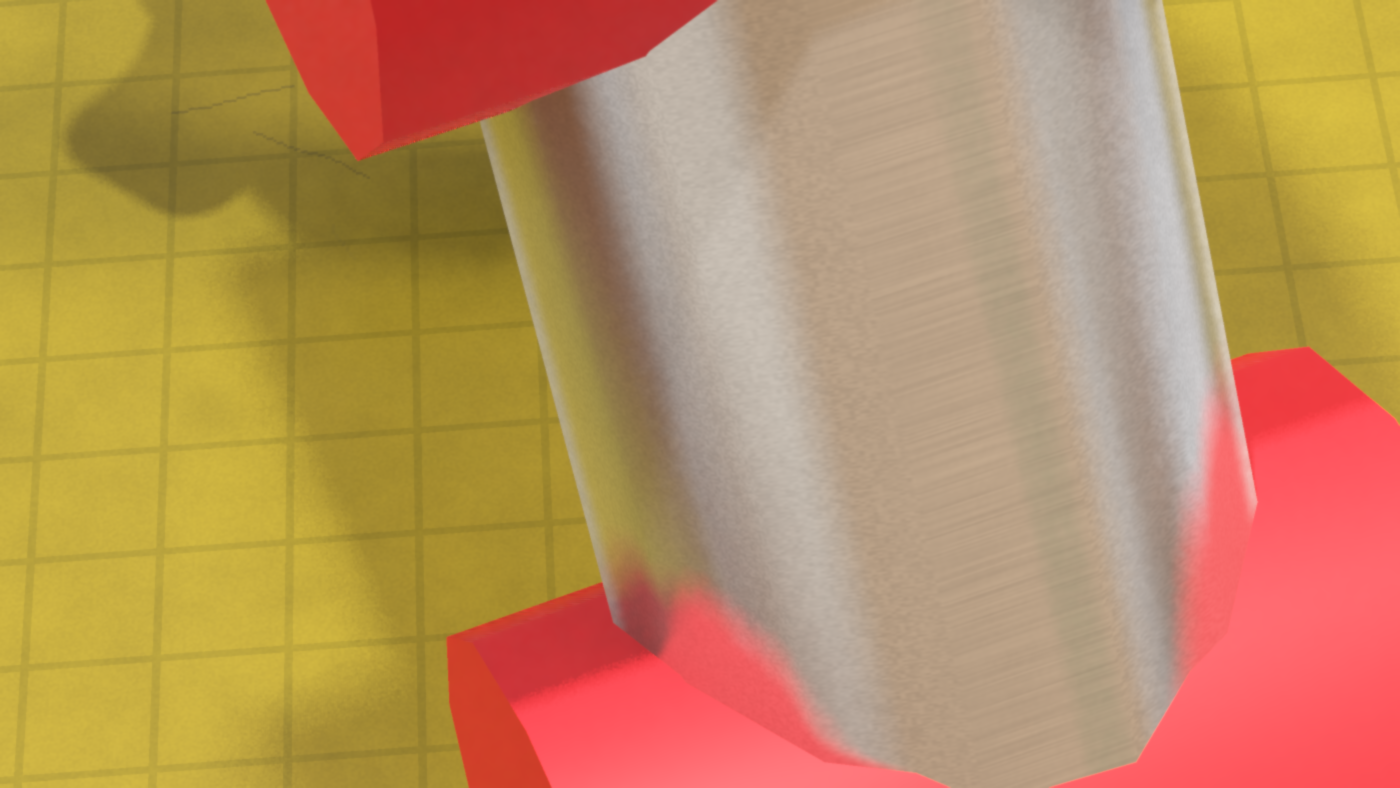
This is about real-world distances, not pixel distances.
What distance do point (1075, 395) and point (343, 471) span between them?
0.346 meters

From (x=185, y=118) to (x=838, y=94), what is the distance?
0.427 m

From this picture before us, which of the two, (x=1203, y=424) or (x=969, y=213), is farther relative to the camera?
(x=1203, y=424)

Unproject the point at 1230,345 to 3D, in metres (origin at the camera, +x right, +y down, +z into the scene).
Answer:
(0.105, -0.010, 0.799)

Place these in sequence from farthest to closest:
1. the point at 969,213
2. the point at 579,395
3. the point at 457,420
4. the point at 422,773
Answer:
the point at 457,420 → the point at 422,773 → the point at 579,395 → the point at 969,213

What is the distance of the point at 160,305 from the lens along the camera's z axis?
2.685ft

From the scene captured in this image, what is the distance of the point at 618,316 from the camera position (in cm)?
46.5

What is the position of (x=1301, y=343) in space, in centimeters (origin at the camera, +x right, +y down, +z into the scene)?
(11.9, -1.0, 79.8)

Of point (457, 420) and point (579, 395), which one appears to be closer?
point (579, 395)

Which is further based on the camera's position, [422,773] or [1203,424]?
[422,773]

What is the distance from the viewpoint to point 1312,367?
52.3 centimetres

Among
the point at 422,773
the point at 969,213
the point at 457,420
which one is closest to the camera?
the point at 969,213

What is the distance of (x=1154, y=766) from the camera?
18.96 inches

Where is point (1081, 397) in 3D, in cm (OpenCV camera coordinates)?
(4.4, 0.0, 46.4)

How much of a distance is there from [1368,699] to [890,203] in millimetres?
92

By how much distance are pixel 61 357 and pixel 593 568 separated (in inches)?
4.78

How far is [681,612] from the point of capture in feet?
1.581

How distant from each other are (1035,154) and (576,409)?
2.65 inches

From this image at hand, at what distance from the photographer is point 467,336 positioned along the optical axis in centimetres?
81.0

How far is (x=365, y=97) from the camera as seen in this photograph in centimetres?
43.9

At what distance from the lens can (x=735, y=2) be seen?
439mm

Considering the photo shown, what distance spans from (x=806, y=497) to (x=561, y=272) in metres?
0.039

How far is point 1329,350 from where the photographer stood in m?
0.797
